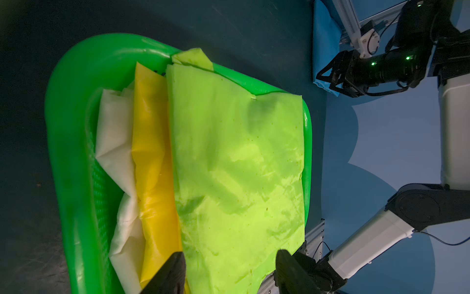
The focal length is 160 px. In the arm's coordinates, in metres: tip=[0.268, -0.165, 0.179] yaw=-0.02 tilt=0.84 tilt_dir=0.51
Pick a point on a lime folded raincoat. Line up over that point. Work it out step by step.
Lime folded raincoat: pixel (236, 165)
Going straight down, the gripper lands at: (180, 210)
Error right in the picture ≈ 0.059 m
Error up in the picture ≈ 0.030 m
Picture right, in the arm's axes = (cos(yaw), sin(yaw)) = (cos(-0.02), sin(-0.02)) = (1.000, -0.020)
Picture up, in the arm's axes = (-sin(yaw), cos(yaw)) = (0.020, 1.000)
Move = error right × picture right + error up × picture up = 0.059 × (1.000, -0.020) + 0.030 × (0.020, 1.000) = (0.060, 0.029) m
Goal = tip + move = (0.268, -0.165) + (0.060, 0.029) = (0.328, -0.136) m
Distance to move = √(0.060² + 0.029²) = 0.067 m
Lined up already (within 0.02 m)? 0.067 ≥ 0.02, so no
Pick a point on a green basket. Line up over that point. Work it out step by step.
Green basket: pixel (68, 127)
Going straight down, the gripper lands at: (180, 210)
Error right in the picture ≈ -0.064 m
Error up in the picture ≈ 0.065 m
Picture right, in the arm's axes = (cos(yaw), sin(yaw)) = (cos(-0.02), sin(-0.02)) = (1.000, -0.020)
Picture up, in the arm's axes = (-sin(yaw), cos(yaw)) = (0.020, 1.000)
Move = error right × picture right + error up × picture up = -0.064 × (1.000, -0.020) + 0.065 × (0.020, 1.000) = (-0.063, 0.066) m
Goal = tip + move = (0.268, -0.165) + (-0.063, 0.066) = (0.205, -0.099) m
Distance to move = √((-0.063)² + 0.066²) = 0.091 m
Lined up already (within 0.02 m)? 0.091 ≥ 0.02, so no
